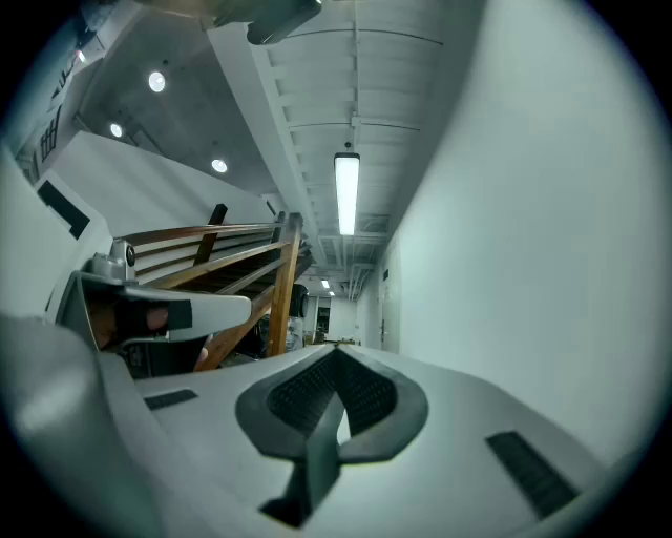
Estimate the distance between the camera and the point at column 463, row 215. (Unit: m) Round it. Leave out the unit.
0.6
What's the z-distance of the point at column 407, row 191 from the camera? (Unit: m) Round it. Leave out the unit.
1.4
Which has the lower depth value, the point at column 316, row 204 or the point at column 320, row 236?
point at column 316, row 204
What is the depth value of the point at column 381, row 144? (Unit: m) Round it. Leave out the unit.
1.1
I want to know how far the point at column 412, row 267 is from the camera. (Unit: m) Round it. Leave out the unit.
1.3
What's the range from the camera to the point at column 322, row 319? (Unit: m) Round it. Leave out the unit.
3.6
